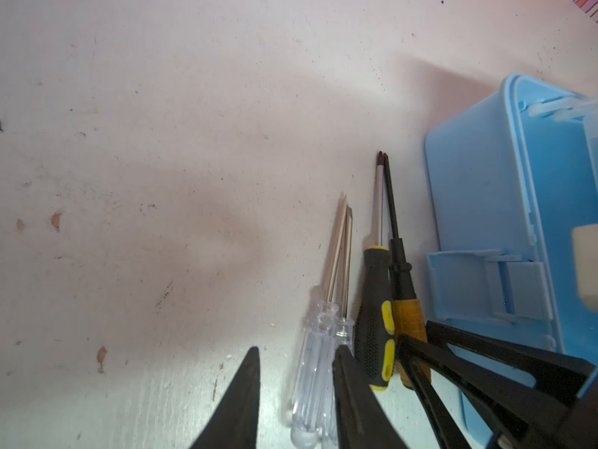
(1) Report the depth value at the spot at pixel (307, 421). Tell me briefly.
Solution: Estimated at 15.5 cm.
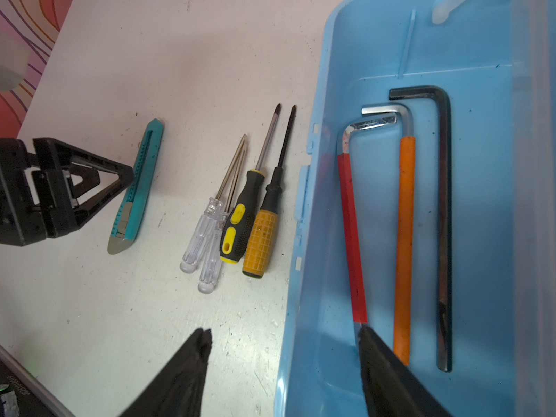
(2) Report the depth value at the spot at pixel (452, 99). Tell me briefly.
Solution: Estimated at 19.0 cm.
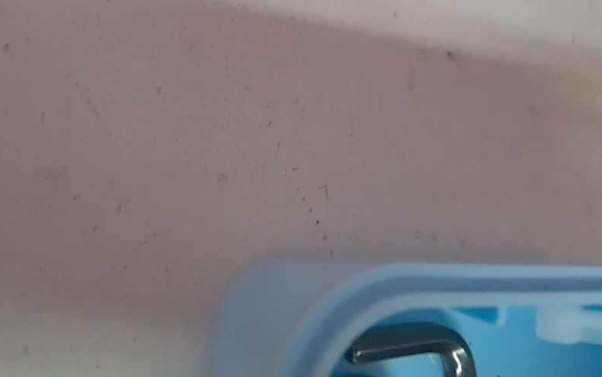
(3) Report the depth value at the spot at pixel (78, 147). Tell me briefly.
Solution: Estimated at 13.2 cm.
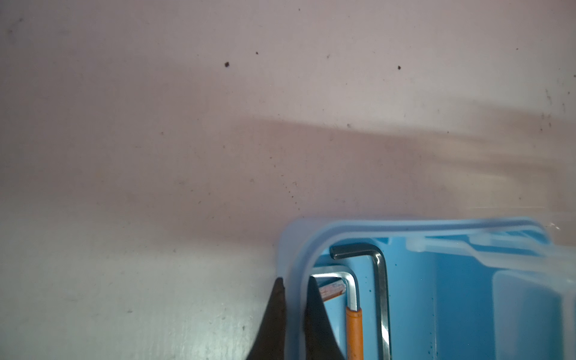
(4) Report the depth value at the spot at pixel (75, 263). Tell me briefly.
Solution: Estimated at 11.7 cm.
